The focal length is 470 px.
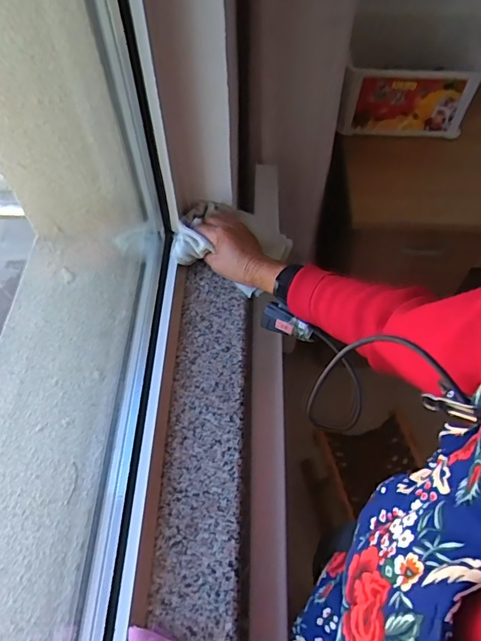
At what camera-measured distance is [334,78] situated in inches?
32.32

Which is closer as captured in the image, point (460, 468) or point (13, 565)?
point (460, 468)

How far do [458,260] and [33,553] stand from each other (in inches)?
42.16

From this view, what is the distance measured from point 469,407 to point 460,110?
97.4 centimetres

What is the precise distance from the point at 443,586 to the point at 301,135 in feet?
2.739

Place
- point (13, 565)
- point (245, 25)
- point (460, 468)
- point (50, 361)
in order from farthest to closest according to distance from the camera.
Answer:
point (245, 25) > point (50, 361) > point (13, 565) > point (460, 468)

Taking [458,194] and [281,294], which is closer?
[281,294]

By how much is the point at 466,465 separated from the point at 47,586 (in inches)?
17.51

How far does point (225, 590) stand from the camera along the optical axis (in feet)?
1.535

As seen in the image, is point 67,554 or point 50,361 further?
point 50,361

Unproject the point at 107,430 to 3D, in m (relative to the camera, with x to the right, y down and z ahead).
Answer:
(-0.162, 0.135, 0.580)

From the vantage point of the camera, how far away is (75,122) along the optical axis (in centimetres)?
60.3

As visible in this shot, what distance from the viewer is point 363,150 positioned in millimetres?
1126

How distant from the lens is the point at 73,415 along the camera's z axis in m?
0.600

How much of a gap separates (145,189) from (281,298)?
23.6 centimetres

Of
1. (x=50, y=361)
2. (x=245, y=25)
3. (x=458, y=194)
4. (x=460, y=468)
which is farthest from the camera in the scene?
(x=458, y=194)

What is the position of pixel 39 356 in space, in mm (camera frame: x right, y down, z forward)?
(-276, 50, 658)

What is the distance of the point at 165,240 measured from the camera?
701mm

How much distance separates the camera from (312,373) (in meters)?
1.351

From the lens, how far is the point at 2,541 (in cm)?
52.6

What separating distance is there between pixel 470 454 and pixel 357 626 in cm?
12.7

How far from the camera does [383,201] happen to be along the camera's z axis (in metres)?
1.027

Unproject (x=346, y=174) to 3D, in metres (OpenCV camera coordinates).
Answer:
(0.252, -0.347, 1.126)
